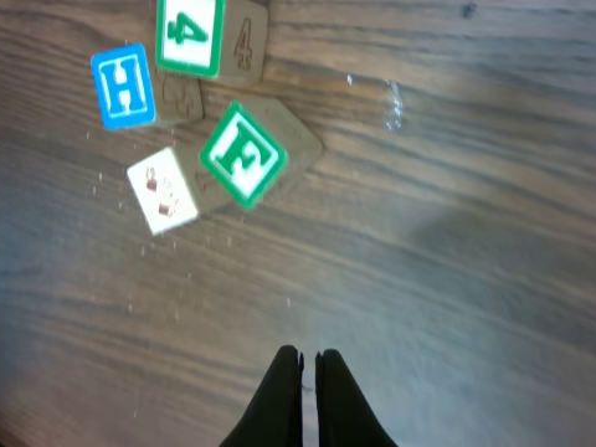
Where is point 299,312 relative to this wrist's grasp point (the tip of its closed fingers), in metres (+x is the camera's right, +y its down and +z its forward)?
(-0.004, 0.008, 0.100)

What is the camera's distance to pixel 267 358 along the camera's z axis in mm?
212

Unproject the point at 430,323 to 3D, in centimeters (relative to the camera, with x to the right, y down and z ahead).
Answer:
(5.6, 4.2, 16.7)

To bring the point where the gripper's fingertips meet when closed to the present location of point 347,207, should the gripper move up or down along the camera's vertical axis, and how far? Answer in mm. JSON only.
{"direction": "up", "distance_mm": 41}

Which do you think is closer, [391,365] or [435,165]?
[435,165]

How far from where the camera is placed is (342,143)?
0.538 feet

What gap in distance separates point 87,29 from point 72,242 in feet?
0.414

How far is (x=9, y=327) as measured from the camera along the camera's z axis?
0.320 meters

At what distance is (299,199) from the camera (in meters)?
0.179

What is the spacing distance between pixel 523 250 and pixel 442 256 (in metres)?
0.029

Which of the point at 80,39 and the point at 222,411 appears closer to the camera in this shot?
the point at 80,39

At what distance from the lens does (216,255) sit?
0.686 ft

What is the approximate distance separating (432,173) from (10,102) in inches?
9.84

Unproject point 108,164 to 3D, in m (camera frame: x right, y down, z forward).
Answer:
(-0.104, -0.032, 0.226)

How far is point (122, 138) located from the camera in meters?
0.217

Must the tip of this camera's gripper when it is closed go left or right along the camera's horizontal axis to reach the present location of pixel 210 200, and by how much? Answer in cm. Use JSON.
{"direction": "left", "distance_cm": 4.2}

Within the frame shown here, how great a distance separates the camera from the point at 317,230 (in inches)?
7.07

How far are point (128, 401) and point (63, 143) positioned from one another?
172 mm

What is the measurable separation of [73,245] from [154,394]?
0.107 m

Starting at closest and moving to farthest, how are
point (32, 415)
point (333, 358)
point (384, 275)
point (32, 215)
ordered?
1. point (333, 358)
2. point (384, 275)
3. point (32, 215)
4. point (32, 415)

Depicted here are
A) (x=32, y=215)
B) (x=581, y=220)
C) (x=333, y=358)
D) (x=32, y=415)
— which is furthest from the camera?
(x=32, y=415)

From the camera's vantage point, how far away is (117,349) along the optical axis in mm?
267

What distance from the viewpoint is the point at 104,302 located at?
26.0 cm

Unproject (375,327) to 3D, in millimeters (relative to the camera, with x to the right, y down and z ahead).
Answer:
(35, 46, 179)

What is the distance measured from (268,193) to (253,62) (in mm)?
56

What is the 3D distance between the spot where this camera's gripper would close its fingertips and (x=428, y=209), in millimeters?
86

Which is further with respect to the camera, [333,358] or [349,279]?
[349,279]
